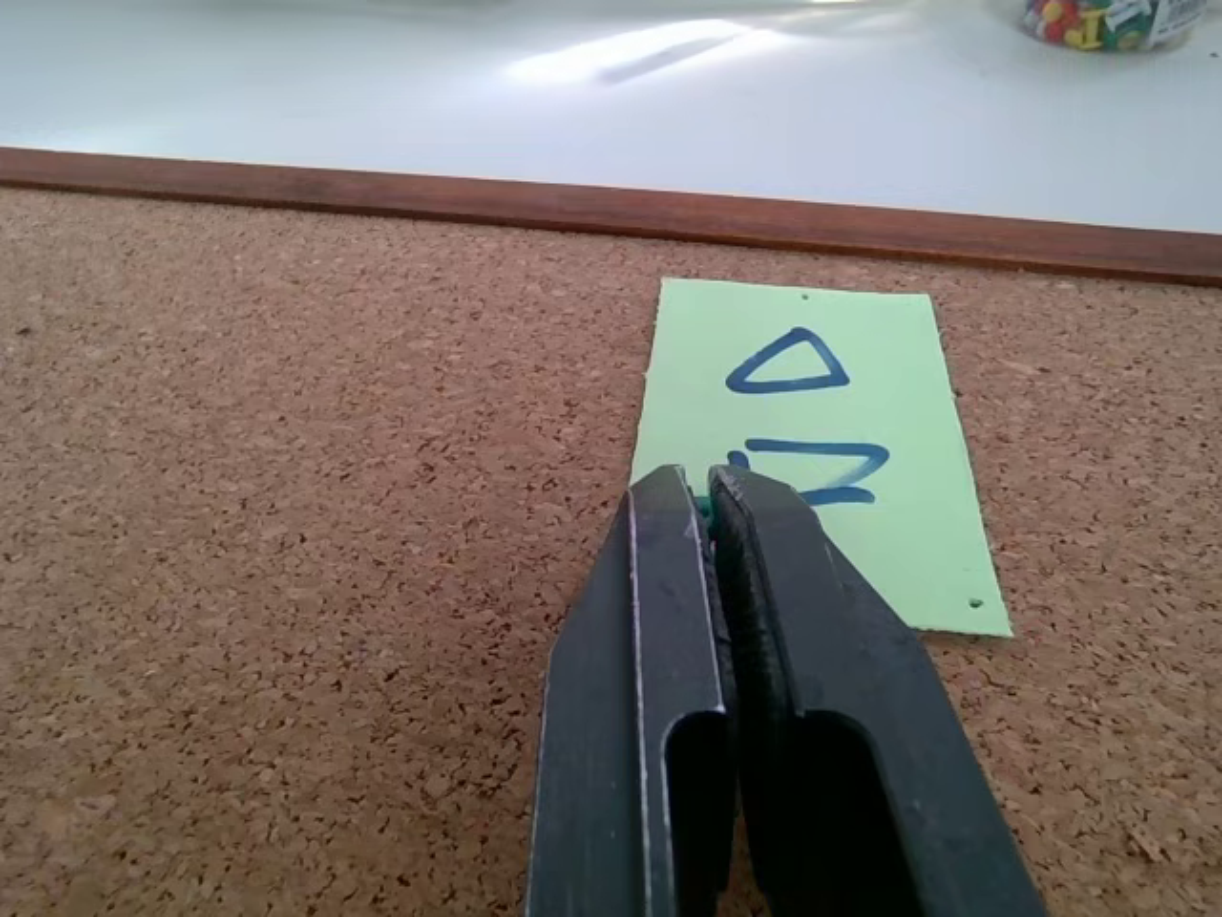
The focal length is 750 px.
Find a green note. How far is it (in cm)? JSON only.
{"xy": [837, 411], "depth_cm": 14.0}
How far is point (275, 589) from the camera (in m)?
0.116
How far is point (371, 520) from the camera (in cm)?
12.5
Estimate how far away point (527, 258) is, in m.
0.180
